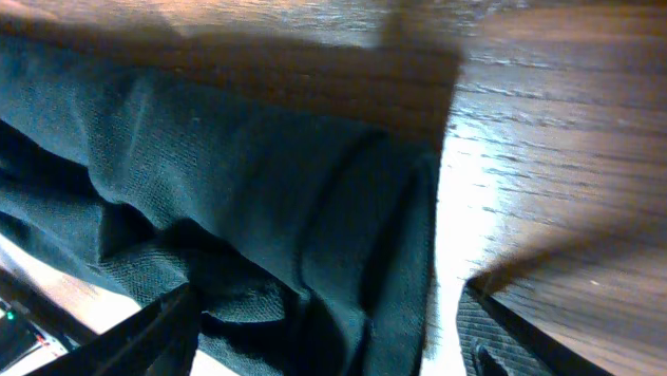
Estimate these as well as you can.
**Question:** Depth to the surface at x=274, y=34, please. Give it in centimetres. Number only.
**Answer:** 7.8

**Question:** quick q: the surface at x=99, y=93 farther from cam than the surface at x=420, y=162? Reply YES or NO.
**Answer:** YES.

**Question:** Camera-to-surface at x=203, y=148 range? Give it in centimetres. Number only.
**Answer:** 8.4

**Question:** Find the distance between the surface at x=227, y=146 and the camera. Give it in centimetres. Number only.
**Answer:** 8.1

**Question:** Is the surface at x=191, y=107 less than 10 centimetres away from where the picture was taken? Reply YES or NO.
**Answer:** YES.

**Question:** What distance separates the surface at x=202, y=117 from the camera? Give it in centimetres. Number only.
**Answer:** 8.5

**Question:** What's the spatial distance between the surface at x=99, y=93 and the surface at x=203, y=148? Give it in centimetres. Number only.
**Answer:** 4.2

